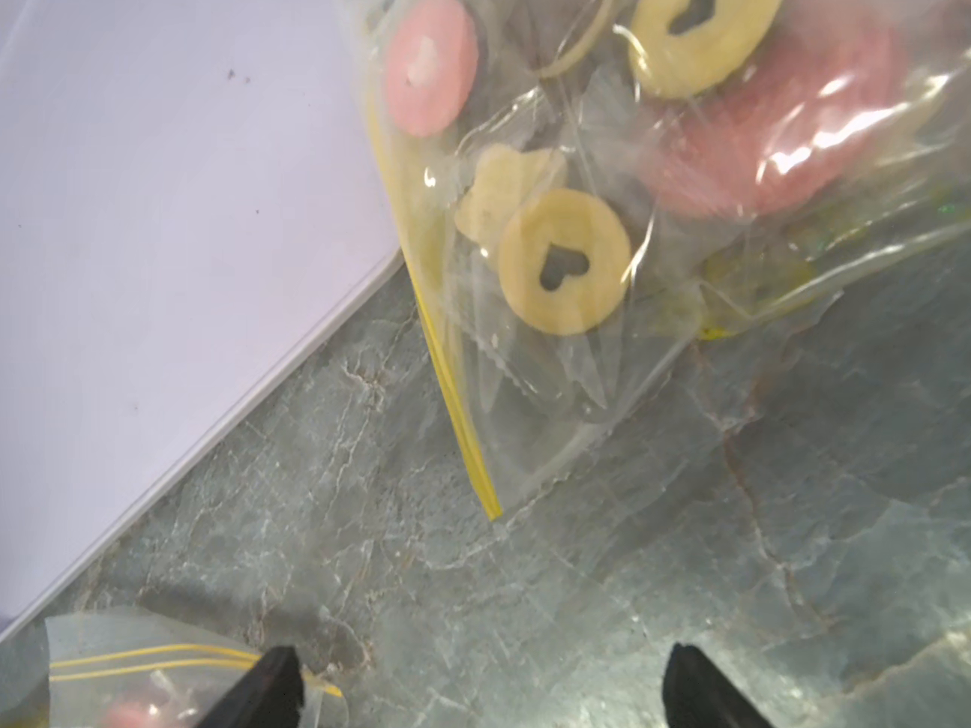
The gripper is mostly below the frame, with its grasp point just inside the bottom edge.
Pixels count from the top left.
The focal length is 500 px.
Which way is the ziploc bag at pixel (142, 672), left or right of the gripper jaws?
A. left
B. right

A

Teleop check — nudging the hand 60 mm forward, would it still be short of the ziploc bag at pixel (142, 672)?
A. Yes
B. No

A

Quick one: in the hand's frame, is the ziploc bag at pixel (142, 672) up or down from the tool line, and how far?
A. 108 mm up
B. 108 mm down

B

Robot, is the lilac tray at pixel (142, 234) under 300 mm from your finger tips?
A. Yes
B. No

A

